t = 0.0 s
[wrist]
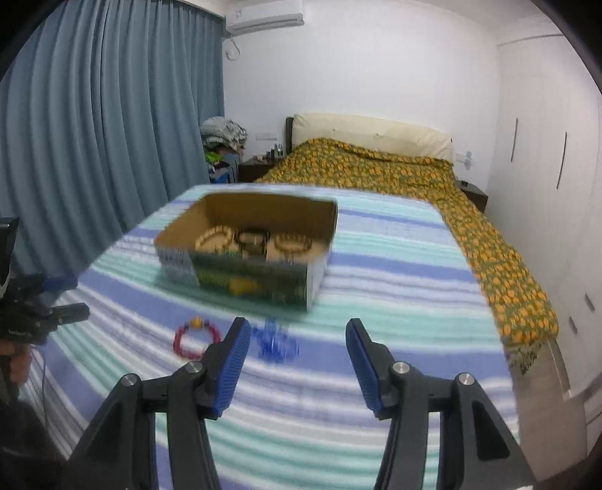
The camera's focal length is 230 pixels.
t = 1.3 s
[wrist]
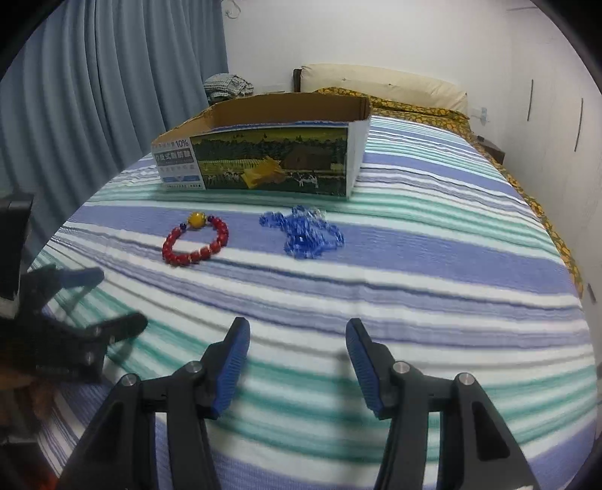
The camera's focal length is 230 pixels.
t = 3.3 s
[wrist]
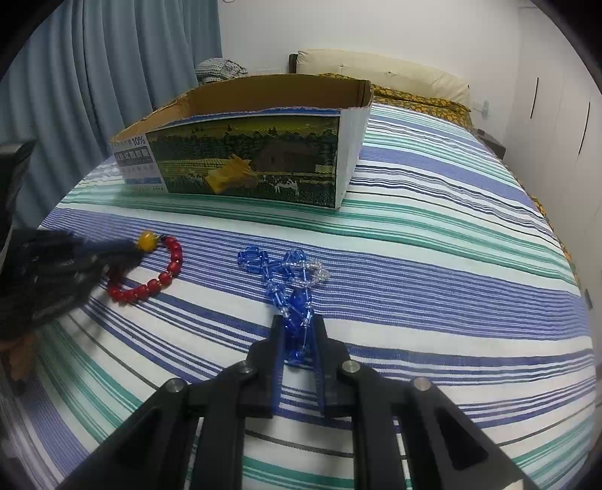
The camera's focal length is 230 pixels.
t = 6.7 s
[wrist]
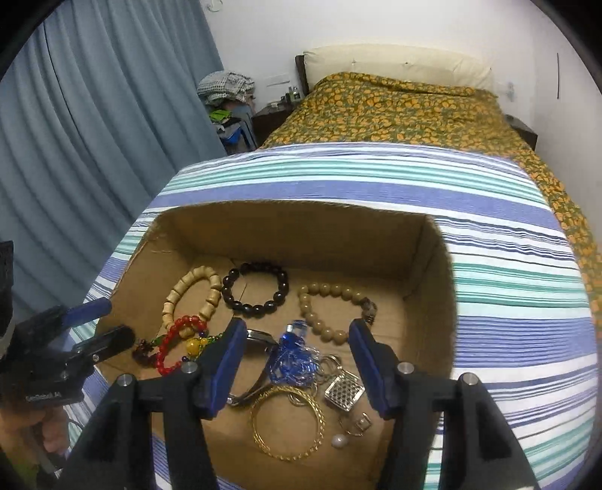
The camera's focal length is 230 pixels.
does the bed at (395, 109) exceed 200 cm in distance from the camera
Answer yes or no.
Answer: no
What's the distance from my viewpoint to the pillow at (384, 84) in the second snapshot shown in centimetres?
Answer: The pillow at (384, 84) in the second snapshot shown sits 154.8 cm from the camera.
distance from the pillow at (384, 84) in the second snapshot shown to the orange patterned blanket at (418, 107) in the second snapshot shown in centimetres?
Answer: Measured in 3D, the distance from the pillow at (384, 84) in the second snapshot shown to the orange patterned blanket at (418, 107) in the second snapshot shown is 37.0 cm.
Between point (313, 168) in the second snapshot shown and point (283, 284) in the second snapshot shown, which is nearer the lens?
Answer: Of point (283, 284) in the second snapshot shown and point (313, 168) in the second snapshot shown, the one in front from the camera's view is point (283, 284) in the second snapshot shown.
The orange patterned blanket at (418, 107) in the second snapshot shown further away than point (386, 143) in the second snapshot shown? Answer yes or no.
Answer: yes
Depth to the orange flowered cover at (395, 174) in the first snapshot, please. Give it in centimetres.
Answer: By my estimate, the orange flowered cover at (395, 174) in the first snapshot is 177.2 cm from the camera.
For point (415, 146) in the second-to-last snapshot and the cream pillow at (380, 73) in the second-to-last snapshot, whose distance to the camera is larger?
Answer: For point (415, 146) in the second-to-last snapshot versus the cream pillow at (380, 73) in the second-to-last snapshot, the deeper object is the cream pillow at (380, 73) in the second-to-last snapshot.
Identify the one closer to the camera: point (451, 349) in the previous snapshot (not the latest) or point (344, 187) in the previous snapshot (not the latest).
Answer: Comparing how far point (451, 349) in the previous snapshot (not the latest) and point (344, 187) in the previous snapshot (not the latest) are from the camera, the nearer is point (451, 349) in the previous snapshot (not the latest).
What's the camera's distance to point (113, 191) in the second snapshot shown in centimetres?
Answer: Point (113, 191) in the second snapshot shown appears at a camera distance of 35.7 cm.
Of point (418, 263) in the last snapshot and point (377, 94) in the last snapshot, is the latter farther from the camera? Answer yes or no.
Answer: yes
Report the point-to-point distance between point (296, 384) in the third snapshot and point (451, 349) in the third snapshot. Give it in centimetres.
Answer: The Euclidean distance from point (296, 384) in the third snapshot to point (451, 349) in the third snapshot measures 9.1 cm.
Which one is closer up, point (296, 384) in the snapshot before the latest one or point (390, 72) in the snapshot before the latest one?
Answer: Between point (296, 384) in the snapshot before the latest one and point (390, 72) in the snapshot before the latest one, the one more in the foreground is point (296, 384) in the snapshot before the latest one.
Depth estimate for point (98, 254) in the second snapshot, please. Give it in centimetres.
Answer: The camera's distance to point (98, 254) in the second snapshot comes out to 21.5 cm.
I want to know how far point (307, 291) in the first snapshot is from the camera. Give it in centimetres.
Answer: Measured from the camera, point (307, 291) in the first snapshot is 30.9 cm away.
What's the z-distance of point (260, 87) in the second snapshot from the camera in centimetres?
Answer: Point (260, 87) in the second snapshot has a depth from the camera of 200.9 cm.
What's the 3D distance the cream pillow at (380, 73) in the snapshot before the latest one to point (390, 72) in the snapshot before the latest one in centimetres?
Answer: Point (390, 72) in the snapshot before the latest one lies at a distance from the cream pillow at (380, 73) in the snapshot before the latest one of about 9.0 cm.
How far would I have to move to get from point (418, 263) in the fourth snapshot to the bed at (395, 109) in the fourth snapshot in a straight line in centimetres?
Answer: Straight-line distance, point (418, 263) in the fourth snapshot to the bed at (395, 109) in the fourth snapshot: 159.1 cm.
